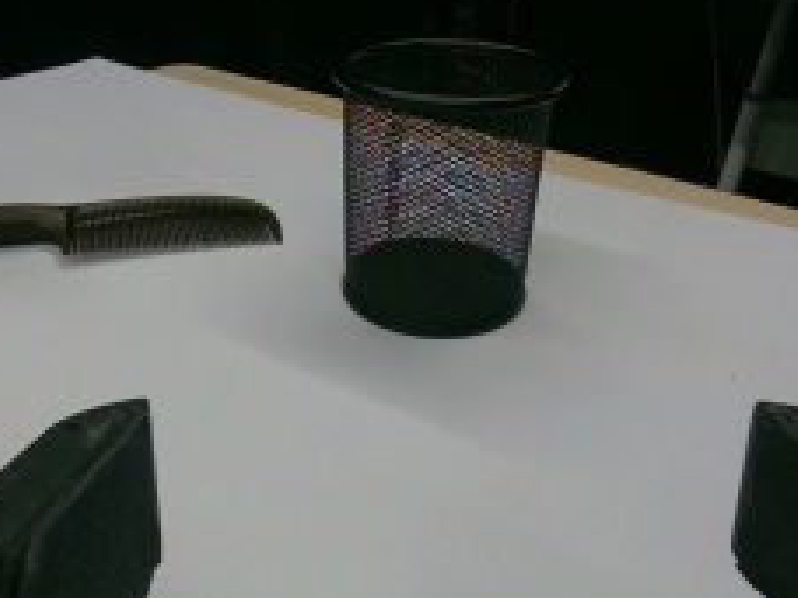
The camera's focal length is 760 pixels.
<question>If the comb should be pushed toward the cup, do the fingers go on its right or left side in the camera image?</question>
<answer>Left.</answer>
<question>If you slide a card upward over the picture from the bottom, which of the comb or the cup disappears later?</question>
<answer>The cup.</answer>
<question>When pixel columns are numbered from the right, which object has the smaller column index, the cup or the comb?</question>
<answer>The cup.</answer>
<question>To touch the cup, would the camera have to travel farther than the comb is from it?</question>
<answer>No.</answer>
